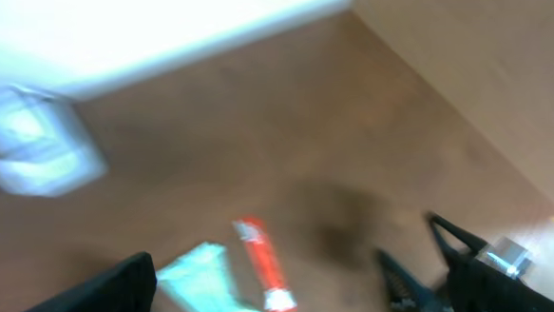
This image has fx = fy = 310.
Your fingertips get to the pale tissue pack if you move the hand 0.148m left, 0.268m down and 0.245m forward.
